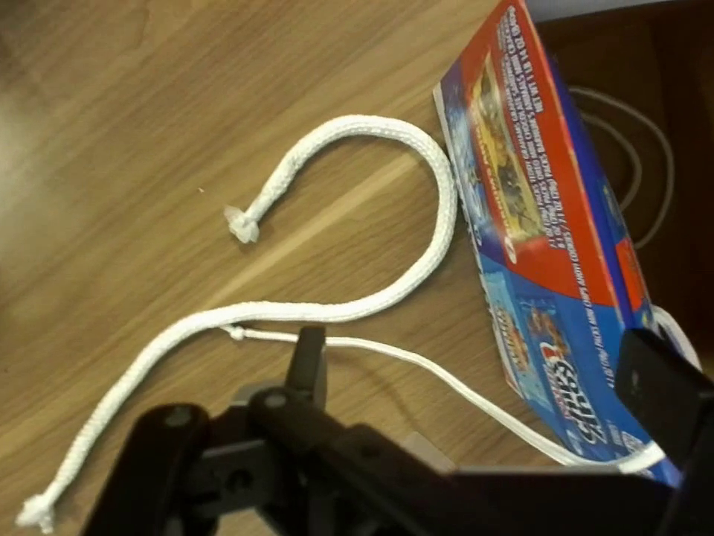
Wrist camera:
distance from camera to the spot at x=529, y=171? 22.3 centimetres
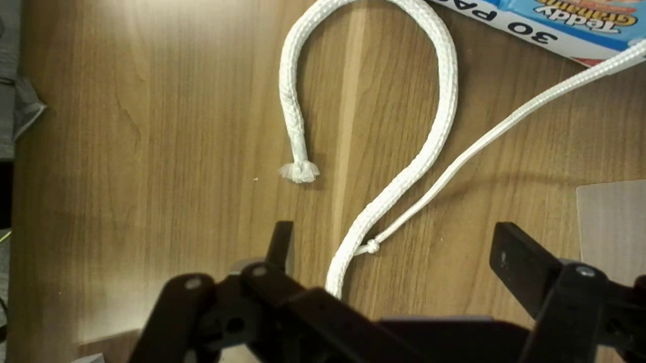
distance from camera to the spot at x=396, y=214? 30.3 centimetres
